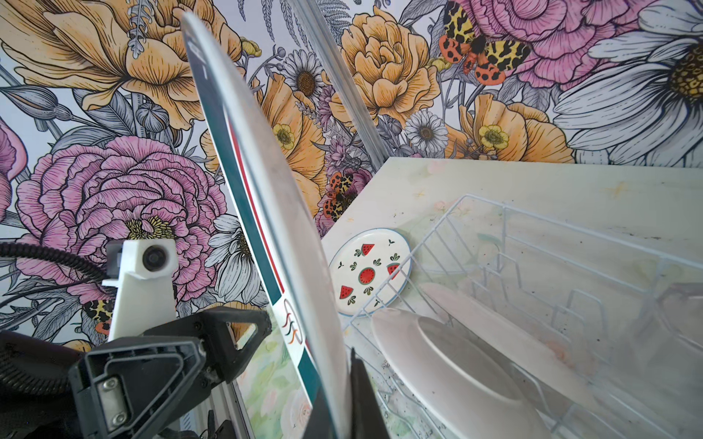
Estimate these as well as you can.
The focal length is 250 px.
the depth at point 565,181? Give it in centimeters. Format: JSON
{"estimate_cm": 42.7}
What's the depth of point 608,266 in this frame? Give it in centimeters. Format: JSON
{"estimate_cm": 32.5}
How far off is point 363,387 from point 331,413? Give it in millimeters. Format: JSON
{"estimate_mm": 14}
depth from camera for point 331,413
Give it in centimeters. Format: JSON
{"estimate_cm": 6.6}
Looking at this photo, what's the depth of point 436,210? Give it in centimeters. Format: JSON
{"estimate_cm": 54.6}
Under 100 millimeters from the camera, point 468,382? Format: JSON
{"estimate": false}
